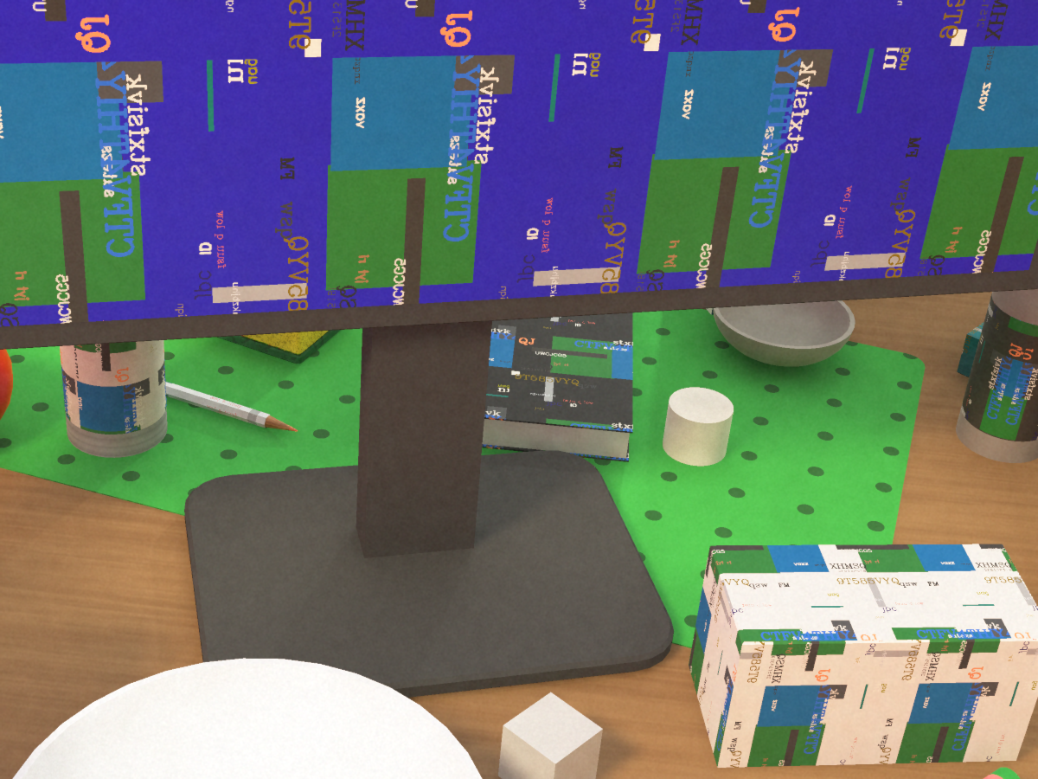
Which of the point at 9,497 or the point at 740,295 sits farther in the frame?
the point at 9,497

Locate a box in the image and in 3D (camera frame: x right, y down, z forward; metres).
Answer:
[864, 654], at (0.145, 0.111, 0.689)

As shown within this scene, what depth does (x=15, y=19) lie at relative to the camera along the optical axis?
61.0 centimetres

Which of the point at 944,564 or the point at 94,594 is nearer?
the point at 944,564

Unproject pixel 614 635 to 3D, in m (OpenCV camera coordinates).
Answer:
(0.045, 0.115, 0.770)

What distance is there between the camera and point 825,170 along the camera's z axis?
2.406 ft

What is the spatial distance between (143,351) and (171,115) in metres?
0.23

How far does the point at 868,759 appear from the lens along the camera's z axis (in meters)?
0.72

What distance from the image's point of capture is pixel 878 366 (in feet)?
3.33

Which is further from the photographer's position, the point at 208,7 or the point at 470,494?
the point at 470,494

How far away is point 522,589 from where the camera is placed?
793mm

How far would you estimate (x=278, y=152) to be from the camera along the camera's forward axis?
665 millimetres

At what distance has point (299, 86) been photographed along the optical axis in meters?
0.65

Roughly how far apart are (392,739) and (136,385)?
0.28 meters

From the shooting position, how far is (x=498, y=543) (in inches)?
32.35

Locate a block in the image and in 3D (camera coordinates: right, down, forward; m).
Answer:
[549, 743], at (0.013, 0.147, 0.681)

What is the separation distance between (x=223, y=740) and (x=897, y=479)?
41.9 cm

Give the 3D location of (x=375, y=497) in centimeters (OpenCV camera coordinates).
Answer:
(-6.8, 5.1, 78.5)

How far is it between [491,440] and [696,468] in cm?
11.4
